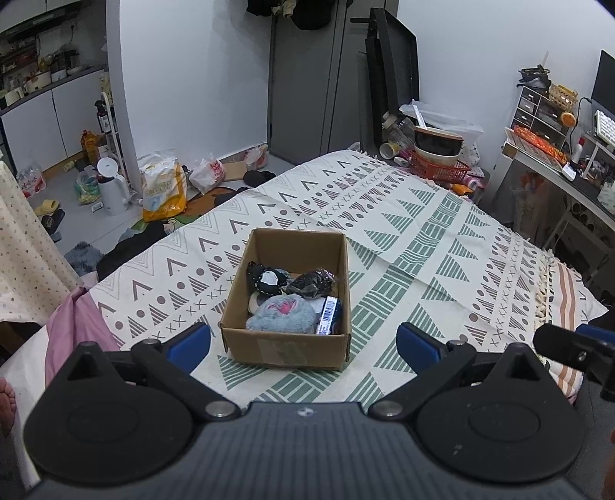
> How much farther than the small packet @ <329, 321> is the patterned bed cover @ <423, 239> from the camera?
Roughly 9.4 in
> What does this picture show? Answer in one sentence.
A dark gripper with blue pads is in front of a bed with a patterned cover, on which sits an open cardboard box of assorted items, in a cluttered room.
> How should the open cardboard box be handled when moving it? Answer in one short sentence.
Keep it upright so the items inside don't spill out.
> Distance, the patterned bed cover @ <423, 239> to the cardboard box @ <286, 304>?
Roughly 14.6 in
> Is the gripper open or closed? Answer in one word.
Open
